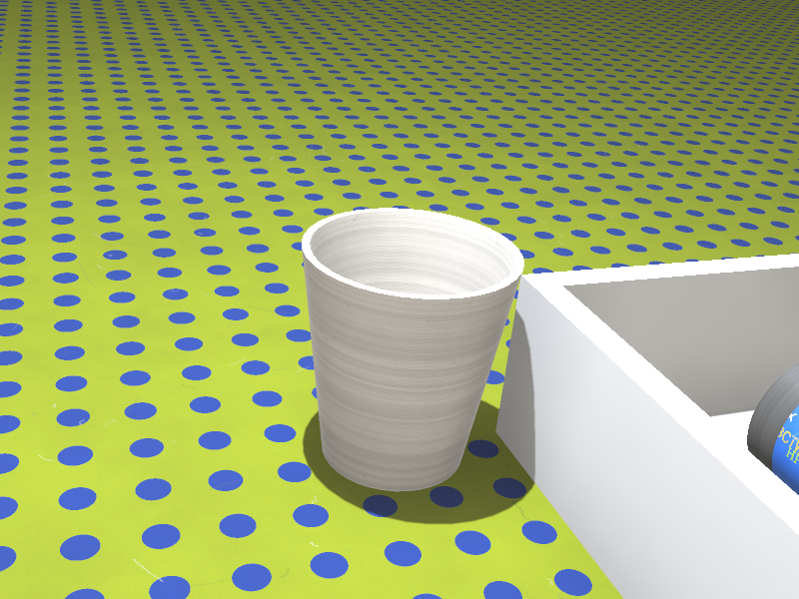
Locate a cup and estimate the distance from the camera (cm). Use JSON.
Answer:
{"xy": [403, 344], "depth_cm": 33.0}

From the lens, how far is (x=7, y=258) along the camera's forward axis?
1.713ft

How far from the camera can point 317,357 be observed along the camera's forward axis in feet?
1.181

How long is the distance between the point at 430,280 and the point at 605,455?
0.108 m

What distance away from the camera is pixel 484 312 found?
333mm

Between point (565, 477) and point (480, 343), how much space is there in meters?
0.063

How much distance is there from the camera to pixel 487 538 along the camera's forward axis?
350mm

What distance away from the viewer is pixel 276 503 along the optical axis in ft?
1.171

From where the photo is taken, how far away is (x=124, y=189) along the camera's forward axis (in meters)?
0.630

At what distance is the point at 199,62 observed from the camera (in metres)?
0.961

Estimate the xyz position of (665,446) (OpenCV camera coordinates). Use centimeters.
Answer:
(8.3, 4.6, 29.9)

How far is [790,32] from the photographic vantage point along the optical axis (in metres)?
1.484

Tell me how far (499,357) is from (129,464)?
18.8cm

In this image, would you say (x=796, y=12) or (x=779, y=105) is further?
(x=796, y=12)

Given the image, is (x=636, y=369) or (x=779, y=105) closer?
(x=636, y=369)

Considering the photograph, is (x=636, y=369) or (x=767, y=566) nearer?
(x=767, y=566)

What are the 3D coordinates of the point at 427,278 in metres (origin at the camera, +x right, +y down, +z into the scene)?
(0.012, -0.009, 0.398)

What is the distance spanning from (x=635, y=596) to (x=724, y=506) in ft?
0.207
